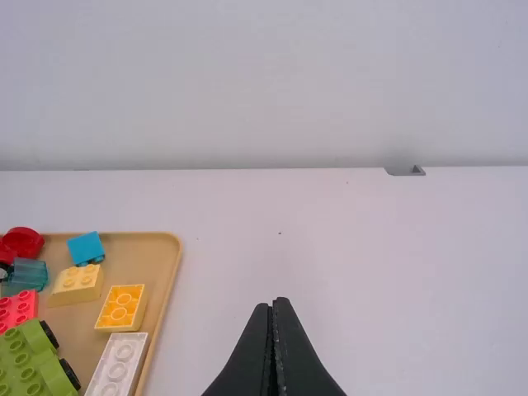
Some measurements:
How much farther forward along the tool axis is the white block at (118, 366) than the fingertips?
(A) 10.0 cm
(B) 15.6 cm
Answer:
A
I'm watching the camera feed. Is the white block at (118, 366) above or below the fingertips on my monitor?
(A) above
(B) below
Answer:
B
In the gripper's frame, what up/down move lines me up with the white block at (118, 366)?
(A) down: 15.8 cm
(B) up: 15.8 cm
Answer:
A
